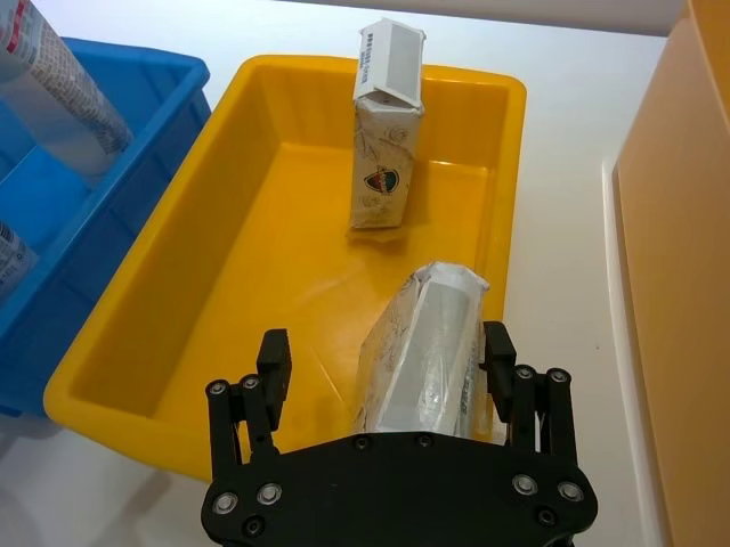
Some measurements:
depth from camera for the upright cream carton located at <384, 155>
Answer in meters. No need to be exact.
0.23m from the camera.
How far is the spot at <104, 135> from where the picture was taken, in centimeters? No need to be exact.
Maybe 28cm.
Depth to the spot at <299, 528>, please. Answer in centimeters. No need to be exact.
Estimated at 10cm.
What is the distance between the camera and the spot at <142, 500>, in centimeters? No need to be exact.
It's about 23cm away.
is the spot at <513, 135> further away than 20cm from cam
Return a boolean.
true
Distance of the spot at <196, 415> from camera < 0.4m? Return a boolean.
true
